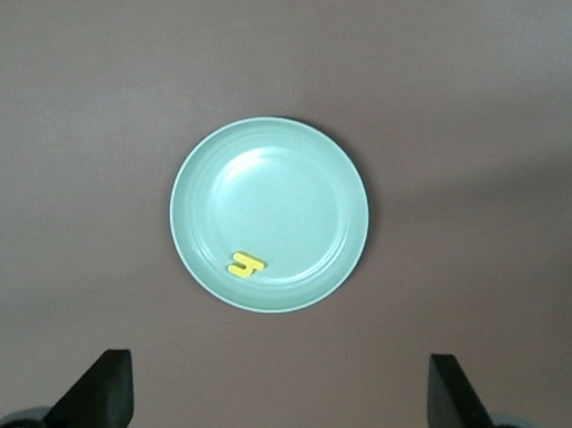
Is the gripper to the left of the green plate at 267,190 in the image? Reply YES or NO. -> NO
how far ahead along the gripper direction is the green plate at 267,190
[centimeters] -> 36.2
